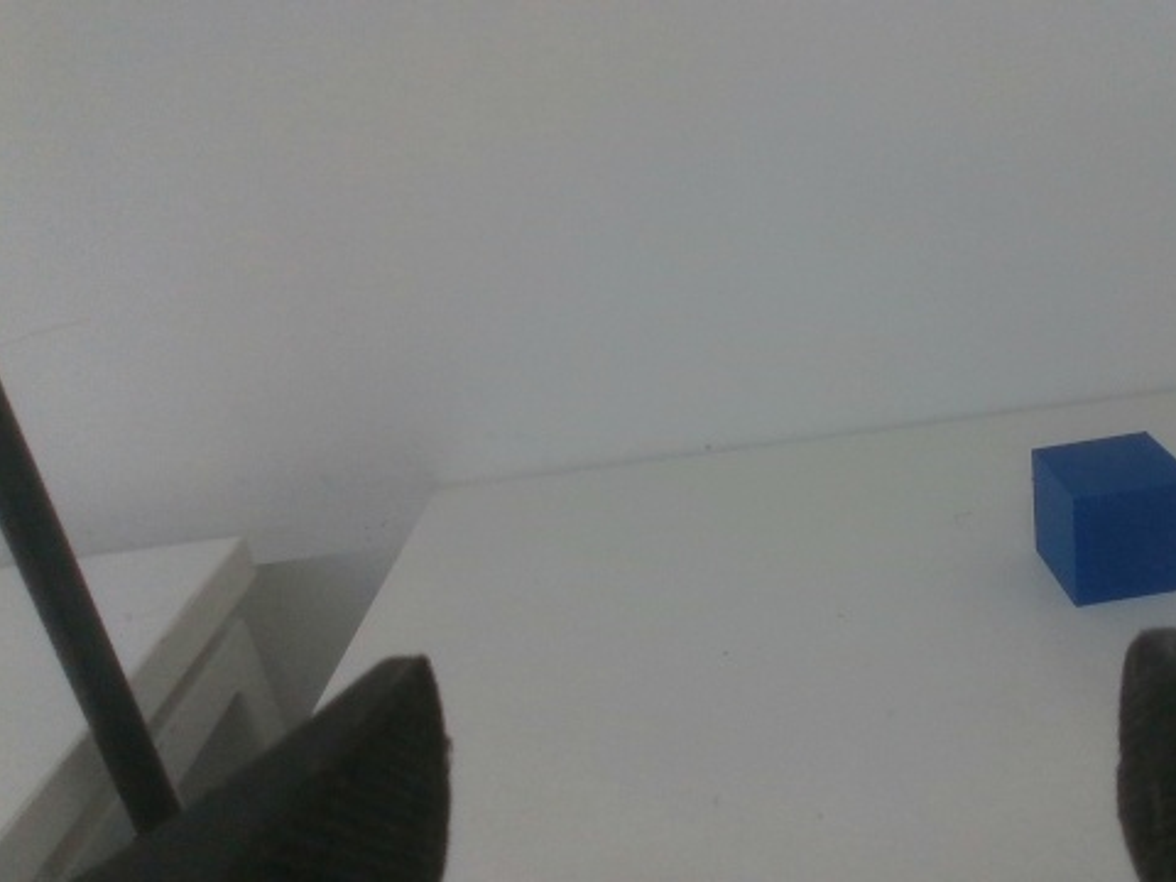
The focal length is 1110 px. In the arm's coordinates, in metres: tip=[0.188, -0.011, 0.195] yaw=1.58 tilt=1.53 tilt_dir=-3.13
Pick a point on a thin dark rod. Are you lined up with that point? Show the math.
Thin dark rod: at (62, 589)
Going straight down, the gripper lands: below the picture
Error right in the picture ≈ -0.254 m
Error up in the picture ≈ 0.235 m
Picture right, in the arm's axes = (cos(yaw), sin(yaw)) = (cos(1.58), sin(1.58)) = (-0.009, 1.000)
Picture up, in the arm's axes = (-sin(yaw), cos(yaw)) = (-1.000, -0.009)
Move = error right × picture right + error up × picture up = -0.254 × (-0.009, 1.000) + 0.235 × (-1.000, -0.009) = (-0.233, -0.256) m
Target = tip + move = (0.188, -0.011) + (-0.233, -0.256) = (-0.045, -0.267) m
Distance to move = √((-0.233)² + (-0.256)²) = 0.346 m
Lined up (within 0.02 m)? 0.346 ≥ 0.02, so no
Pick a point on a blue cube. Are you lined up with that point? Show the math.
Blue cube: at (1118, 518)
Going straight down, the gripper lands: below the picture
Error right in the picture ≈ 0.121 m
Error up in the picture ≈ 0.280 m
Picture right, in the arm's axes = (cos(yaw), sin(yaw)) = (cos(1.58), sin(1.58)) = (-0.009, 1.000)
Picture up, in the arm's axes = (-sin(yaw), cos(yaw)) = (-1.000, -0.009)
Move = error right × picture right + error up × picture up = 0.121 × (-0.009, 1.000) + 0.280 × (-1.000, -0.009) = (-0.281, 0.118) m
Target = tip + move = (0.188, -0.011) + (-0.281, 0.118) = (-0.093, 0.107) m
Distance to move = √((-0.281)² + 0.118²) = 0.305 m
Lined up (within 0.02 m)? 0.305 ≥ 0.02, so no
